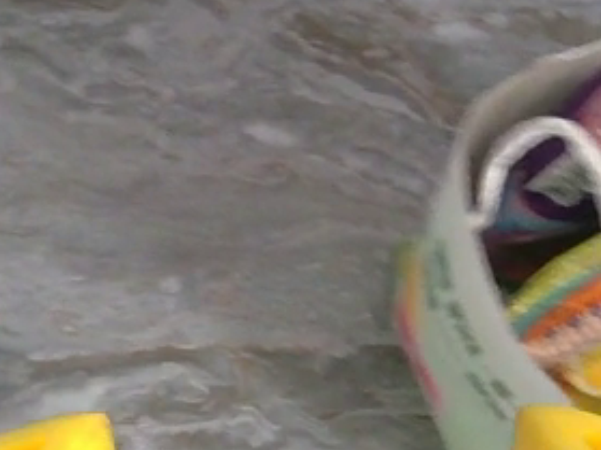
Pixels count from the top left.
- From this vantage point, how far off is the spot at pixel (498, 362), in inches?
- 10.5 inches
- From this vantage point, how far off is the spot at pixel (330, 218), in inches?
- 20.5 inches
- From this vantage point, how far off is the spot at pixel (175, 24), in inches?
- 22.0 inches
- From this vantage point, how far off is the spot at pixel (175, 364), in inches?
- 18.9 inches
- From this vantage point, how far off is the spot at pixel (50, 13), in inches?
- 21.7 inches
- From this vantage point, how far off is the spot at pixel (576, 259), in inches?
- 11.3 inches
